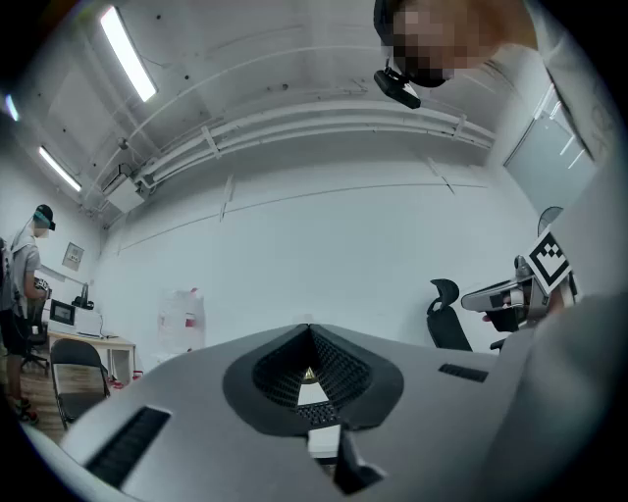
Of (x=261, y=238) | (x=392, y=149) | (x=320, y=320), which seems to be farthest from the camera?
(x=392, y=149)

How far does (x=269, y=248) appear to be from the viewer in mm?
1164

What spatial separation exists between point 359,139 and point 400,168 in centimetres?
78.5

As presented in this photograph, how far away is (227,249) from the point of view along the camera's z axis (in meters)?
1.21

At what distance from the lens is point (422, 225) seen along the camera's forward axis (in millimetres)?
1102

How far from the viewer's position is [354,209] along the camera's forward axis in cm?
123.8

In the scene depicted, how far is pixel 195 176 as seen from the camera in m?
1.87

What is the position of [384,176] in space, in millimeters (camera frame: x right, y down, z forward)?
(760, -784, 1390)

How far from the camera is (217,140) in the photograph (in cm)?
124.8

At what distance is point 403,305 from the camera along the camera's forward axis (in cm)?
87.5

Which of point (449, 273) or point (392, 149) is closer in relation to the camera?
point (449, 273)

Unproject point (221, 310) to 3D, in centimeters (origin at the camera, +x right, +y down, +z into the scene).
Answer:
(-70.0, 46.0, 98.7)

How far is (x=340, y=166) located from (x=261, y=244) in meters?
1.22

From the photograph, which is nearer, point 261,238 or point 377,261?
point 377,261

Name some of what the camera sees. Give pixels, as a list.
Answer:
- keyboard [316, 413]

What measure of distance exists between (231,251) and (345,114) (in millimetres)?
1797

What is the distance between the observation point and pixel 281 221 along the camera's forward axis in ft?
4.15

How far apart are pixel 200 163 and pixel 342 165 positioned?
2.50 meters
